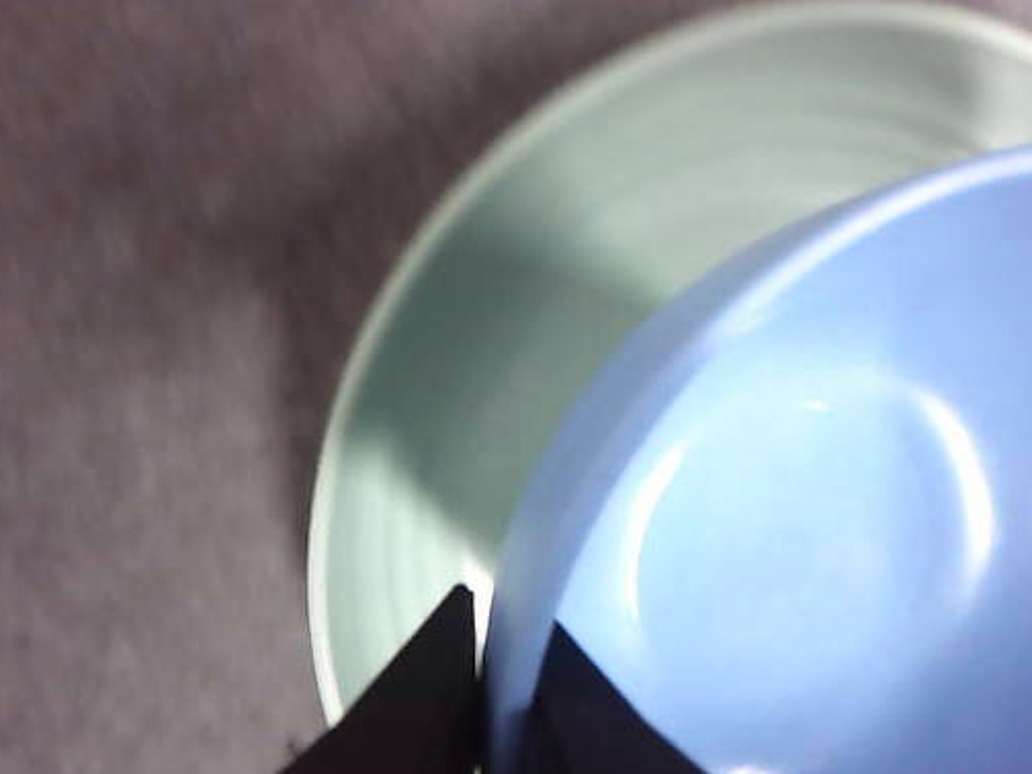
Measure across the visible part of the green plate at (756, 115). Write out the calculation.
True size ~ 15.0 cm
Edge pixels: (313, 508), (974, 15)
Size in pixels = sqrt((974 - 313)**2 + (508 - 15)**2) = 825 px
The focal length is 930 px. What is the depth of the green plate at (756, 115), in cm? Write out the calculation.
Depth = focal length * true size / size in pixels = 930 * 15.0 / 825 = 16.9 cm
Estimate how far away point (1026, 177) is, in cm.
9.6
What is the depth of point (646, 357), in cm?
9.6
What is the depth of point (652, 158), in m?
0.178
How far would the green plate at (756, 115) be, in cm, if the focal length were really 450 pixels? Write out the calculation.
Depth = focal length * true size / size in pixels = 450 * 15.0 / 825 = 8.2 cm
